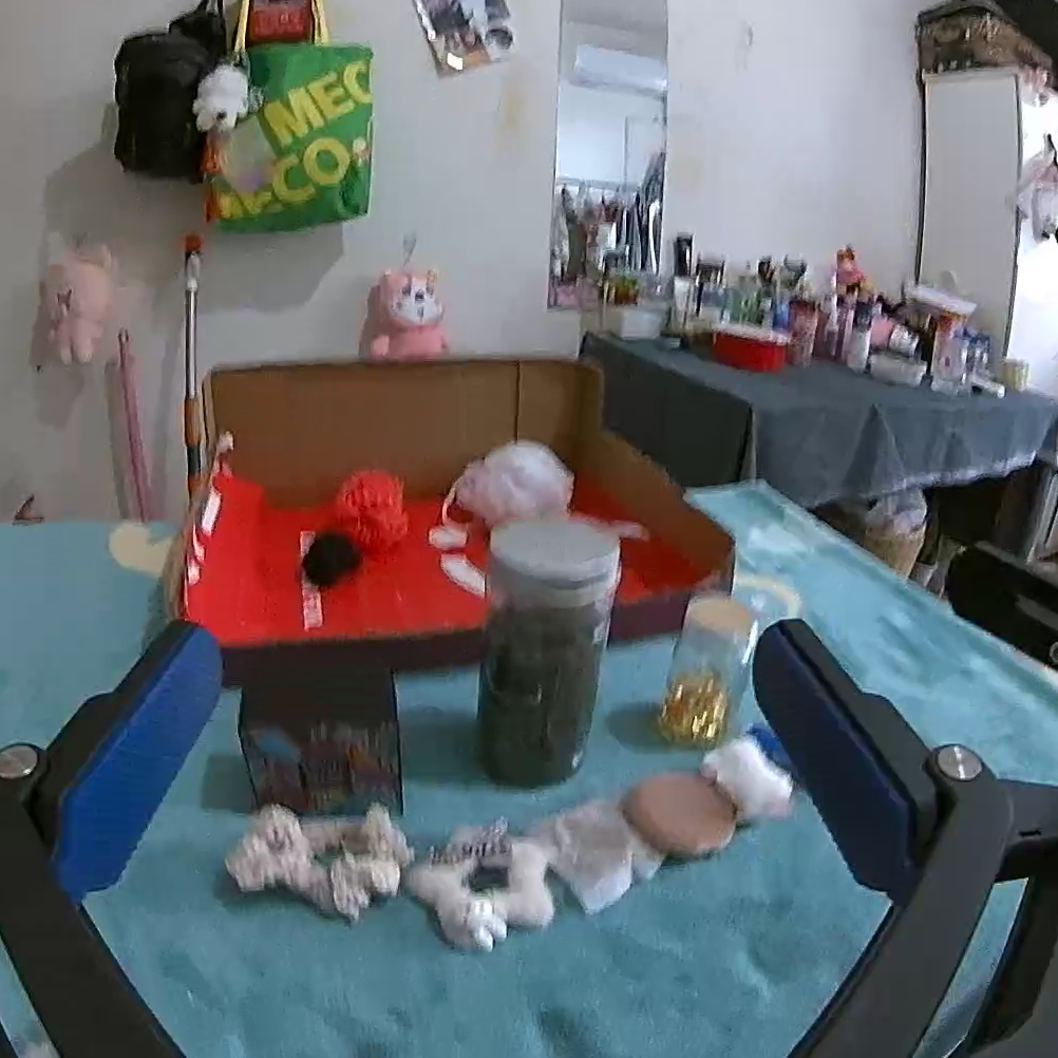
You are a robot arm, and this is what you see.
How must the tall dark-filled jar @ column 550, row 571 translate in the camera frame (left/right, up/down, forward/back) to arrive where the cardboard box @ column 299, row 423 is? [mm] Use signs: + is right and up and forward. (-190, +66, +307)
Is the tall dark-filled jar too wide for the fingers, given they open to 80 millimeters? Nope
